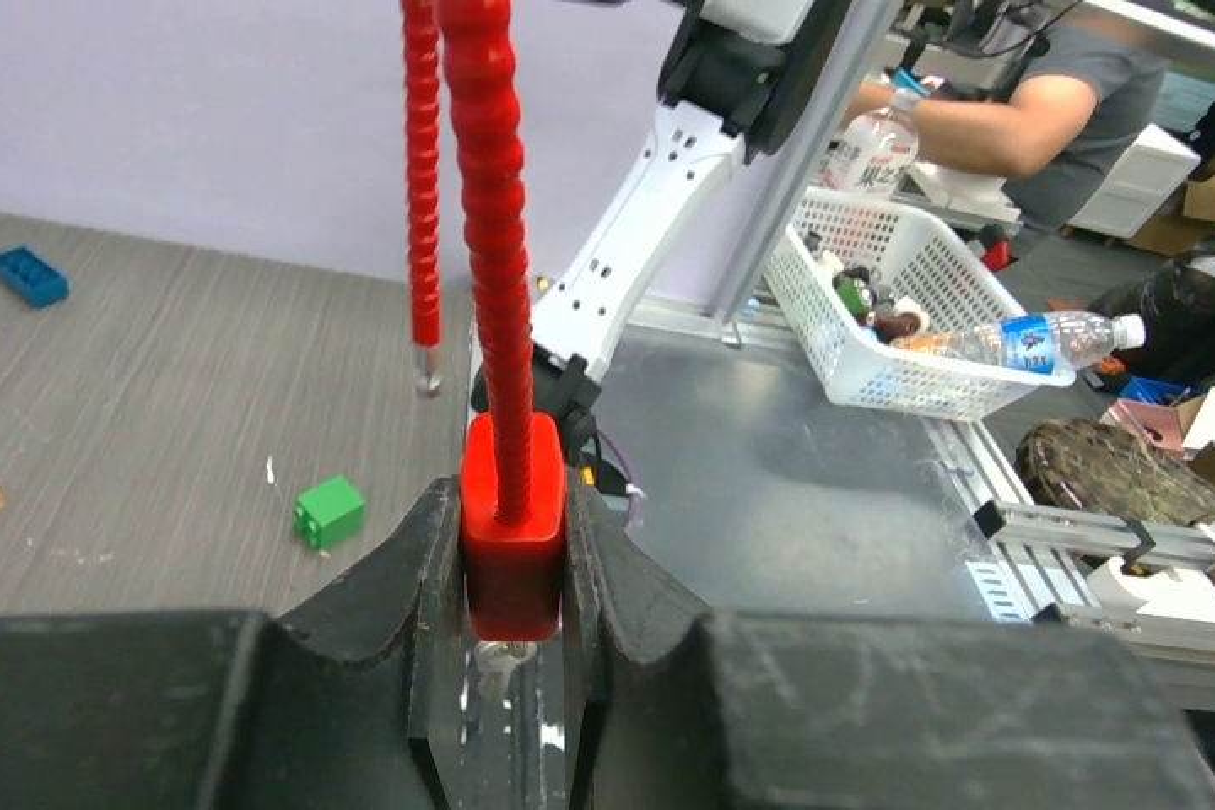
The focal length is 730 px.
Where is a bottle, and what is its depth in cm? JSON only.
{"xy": [1050, 341], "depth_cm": 72.2}
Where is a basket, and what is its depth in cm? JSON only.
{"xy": [886, 237], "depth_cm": 98.7}
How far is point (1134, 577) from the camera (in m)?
0.694
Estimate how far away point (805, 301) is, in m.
0.822
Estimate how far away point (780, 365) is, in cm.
82.7
